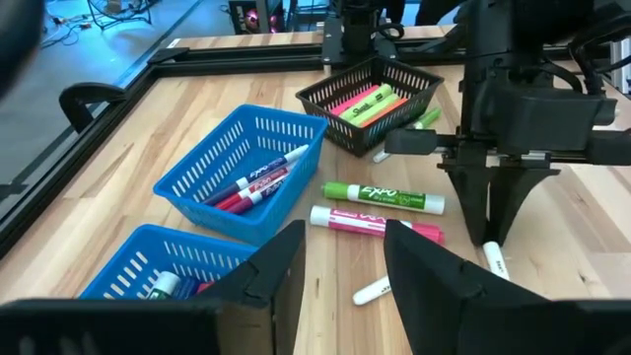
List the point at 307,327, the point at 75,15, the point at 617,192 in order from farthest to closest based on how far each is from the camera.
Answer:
the point at 75,15, the point at 617,192, the point at 307,327

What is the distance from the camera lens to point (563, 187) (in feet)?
1.07

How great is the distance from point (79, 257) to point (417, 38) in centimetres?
60.1

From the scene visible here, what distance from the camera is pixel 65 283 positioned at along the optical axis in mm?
285

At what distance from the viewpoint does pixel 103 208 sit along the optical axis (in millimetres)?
350

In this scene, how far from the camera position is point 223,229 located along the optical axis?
0.29 m

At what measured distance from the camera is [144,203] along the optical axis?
35.0 cm

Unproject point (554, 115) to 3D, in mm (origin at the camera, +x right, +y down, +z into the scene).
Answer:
(144, -39, 192)

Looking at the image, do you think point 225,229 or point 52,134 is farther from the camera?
point 52,134

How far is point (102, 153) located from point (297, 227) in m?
0.43

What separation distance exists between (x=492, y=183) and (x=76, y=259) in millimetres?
390

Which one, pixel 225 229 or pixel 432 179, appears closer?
pixel 225 229

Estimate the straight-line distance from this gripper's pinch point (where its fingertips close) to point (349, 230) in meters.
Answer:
0.19

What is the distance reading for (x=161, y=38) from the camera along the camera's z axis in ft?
10.35

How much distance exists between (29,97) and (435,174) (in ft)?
10.61

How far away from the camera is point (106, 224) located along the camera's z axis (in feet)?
1.09

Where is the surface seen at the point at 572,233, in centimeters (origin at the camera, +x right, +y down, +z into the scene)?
(23.1, 4.8, 28.6)

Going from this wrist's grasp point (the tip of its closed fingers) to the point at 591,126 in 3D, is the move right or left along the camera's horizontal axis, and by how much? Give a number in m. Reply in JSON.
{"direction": "right", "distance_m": 0.158}

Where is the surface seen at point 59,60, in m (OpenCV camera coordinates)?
(-2.395, -1.113, 2.935)

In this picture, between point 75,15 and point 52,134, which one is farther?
point 75,15

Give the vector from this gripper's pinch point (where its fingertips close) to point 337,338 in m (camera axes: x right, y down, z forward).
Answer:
(0.005, 0.098, 0.127)

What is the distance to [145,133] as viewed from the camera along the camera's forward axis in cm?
45.1

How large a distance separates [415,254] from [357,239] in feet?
0.73

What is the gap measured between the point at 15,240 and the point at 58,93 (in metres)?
2.86

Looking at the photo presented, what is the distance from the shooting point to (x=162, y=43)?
3040mm

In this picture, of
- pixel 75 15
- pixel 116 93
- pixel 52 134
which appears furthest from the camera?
pixel 75 15

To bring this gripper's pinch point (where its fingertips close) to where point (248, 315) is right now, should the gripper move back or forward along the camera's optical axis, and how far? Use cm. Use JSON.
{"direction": "back", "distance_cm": 6.4}
